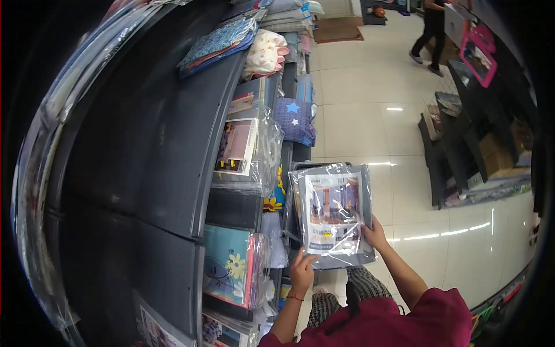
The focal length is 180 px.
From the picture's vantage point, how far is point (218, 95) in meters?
0.491

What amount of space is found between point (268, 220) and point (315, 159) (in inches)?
33.75

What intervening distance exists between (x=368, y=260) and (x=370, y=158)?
0.964m

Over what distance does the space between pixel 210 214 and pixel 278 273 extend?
496 mm

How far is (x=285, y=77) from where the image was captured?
1.299m

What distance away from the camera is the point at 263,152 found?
614 mm

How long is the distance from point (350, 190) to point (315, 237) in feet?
0.663

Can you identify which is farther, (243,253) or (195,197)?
(243,253)

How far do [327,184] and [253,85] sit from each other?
66.7 centimetres

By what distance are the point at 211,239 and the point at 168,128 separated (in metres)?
0.441

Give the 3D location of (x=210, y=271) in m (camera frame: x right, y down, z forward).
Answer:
(-0.241, 0.375, 0.548)

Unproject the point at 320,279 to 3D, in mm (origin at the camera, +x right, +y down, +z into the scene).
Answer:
(351, 853, 1163)

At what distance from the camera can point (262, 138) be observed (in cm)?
62.2

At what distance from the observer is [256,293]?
20.90 inches

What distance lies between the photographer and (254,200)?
28.26 inches

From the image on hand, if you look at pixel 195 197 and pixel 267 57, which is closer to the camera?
pixel 195 197

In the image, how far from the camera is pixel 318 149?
1628 mm

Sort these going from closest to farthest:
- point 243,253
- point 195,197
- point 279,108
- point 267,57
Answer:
point 195,197 < point 243,253 < point 267,57 < point 279,108

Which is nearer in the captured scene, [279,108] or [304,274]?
[304,274]

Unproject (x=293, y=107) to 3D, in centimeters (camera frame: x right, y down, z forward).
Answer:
(10.5, -37.4, 100.3)

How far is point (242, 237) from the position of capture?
55.9 centimetres

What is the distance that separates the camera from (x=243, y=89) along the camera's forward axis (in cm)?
91.9

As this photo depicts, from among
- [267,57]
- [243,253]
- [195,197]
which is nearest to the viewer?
[195,197]
